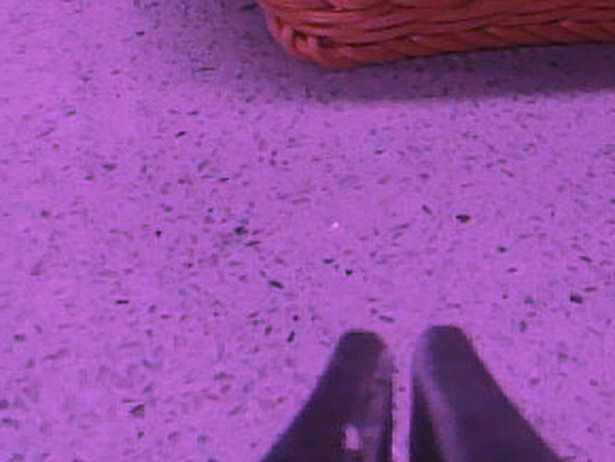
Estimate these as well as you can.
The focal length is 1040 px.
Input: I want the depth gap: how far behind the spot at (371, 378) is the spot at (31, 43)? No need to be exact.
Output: ~155mm.
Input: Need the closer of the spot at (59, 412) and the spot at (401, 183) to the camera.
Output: The spot at (59, 412).
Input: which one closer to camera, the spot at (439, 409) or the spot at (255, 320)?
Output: The spot at (439, 409).
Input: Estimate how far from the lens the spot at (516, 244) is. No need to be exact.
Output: ~205mm.
